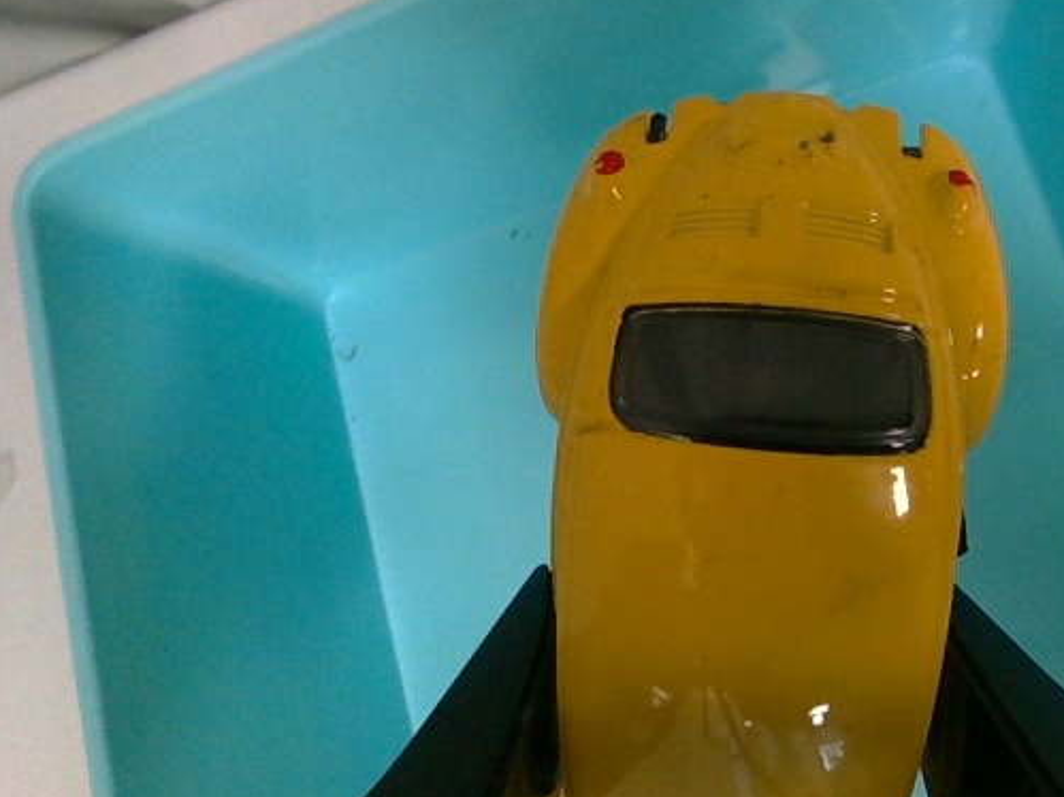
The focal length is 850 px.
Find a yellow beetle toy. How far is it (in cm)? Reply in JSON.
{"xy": [760, 510], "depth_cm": 7.1}
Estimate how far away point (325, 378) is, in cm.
26.6
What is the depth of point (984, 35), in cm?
22.7
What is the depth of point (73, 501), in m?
0.174
